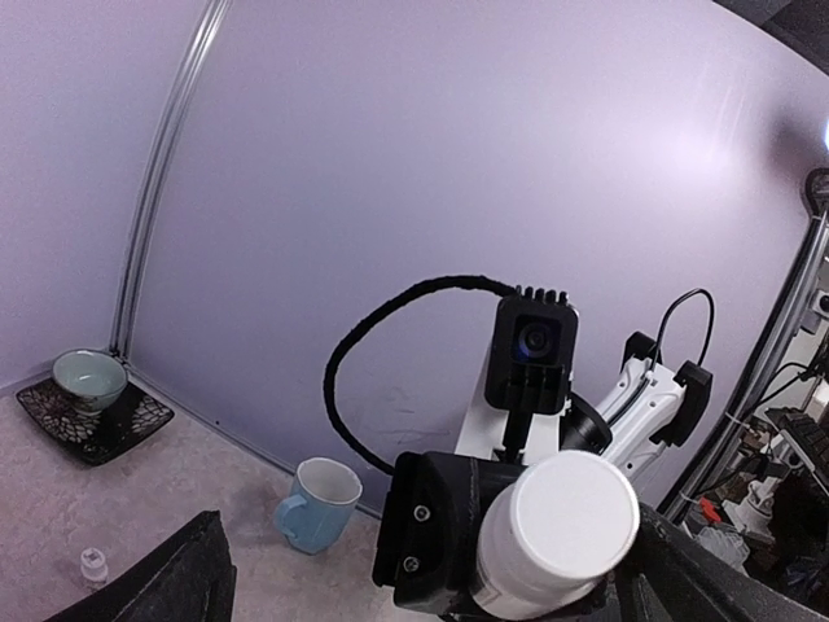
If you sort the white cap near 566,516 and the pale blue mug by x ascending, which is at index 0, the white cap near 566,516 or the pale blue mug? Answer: the pale blue mug
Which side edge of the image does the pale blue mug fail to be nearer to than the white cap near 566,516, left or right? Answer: right
